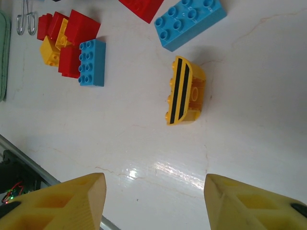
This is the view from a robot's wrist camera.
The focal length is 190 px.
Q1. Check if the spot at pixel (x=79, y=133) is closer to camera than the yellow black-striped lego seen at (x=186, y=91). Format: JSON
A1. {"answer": false}

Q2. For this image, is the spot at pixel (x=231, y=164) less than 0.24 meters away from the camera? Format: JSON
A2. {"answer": true}

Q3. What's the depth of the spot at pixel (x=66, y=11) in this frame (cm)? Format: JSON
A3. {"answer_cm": 33.4}

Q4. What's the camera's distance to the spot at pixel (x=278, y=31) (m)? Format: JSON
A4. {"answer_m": 0.149}

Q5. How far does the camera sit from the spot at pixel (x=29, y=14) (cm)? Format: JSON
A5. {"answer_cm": 42.3}

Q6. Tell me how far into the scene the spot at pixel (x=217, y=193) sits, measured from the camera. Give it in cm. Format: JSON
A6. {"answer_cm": 7.6}

